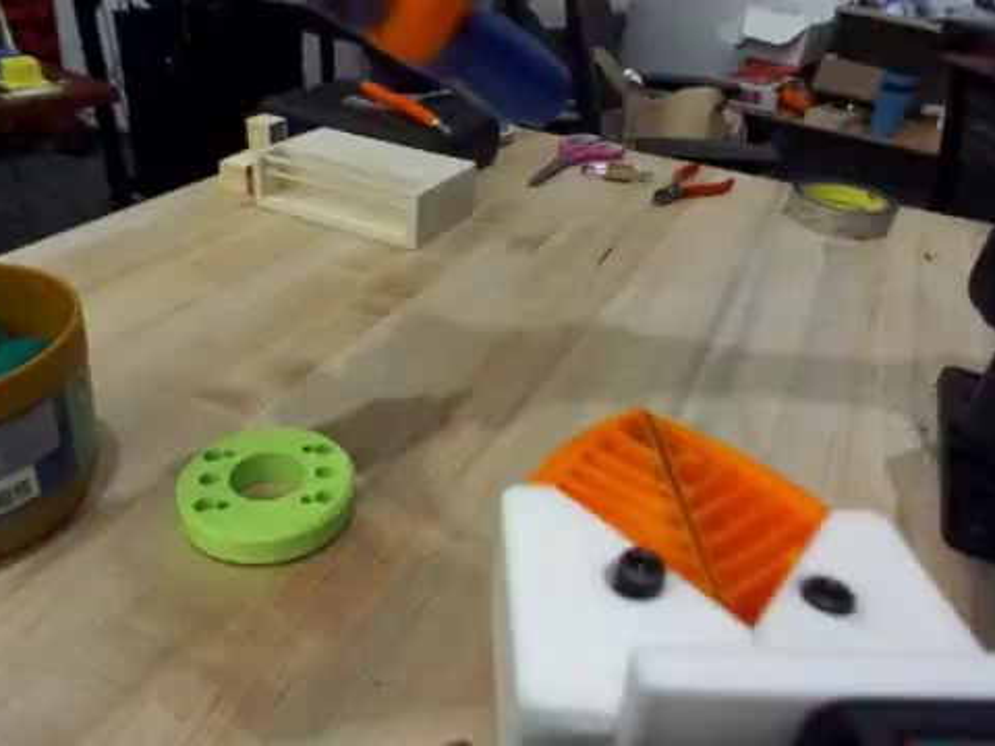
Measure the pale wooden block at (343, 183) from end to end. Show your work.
Real size: about 21.0 cm
Edge pixels: (260, 164), (470, 212)
Apparent size = sqrt((470 - 260)^2 + (212 - 164)^2) = 215 px
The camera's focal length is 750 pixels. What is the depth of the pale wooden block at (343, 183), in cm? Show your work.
Distance from the camera = focal length * real size / apparent size = 750 * 21.0 / 215 = 73.3 cm
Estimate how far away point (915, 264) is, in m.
0.722
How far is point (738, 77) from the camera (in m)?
1.929
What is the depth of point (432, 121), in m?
0.780
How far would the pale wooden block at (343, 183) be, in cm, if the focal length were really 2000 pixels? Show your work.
Distance from the camera = focal length * real size / apparent size = 2000 * 21.0 / 215 = 195.3 cm
